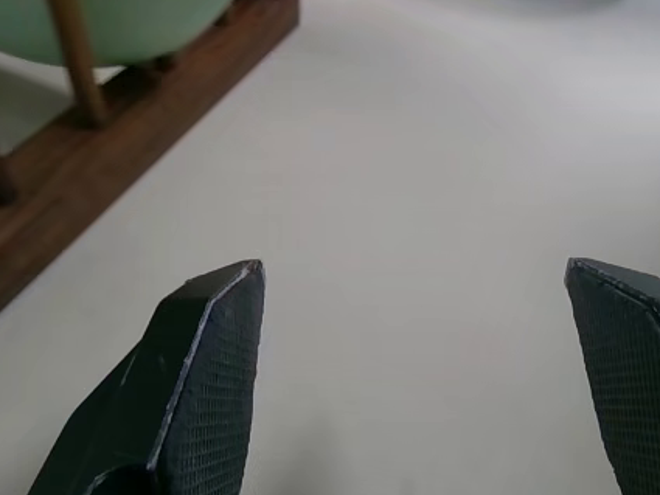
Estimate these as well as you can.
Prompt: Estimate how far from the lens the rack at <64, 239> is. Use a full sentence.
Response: The range from the camera to the rack at <64, 239> is 17.7cm.

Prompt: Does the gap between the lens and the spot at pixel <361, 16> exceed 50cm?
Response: No

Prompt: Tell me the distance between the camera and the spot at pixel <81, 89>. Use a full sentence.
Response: Along the camera's viewing axis, the spot at pixel <81, 89> is 17.5cm out.

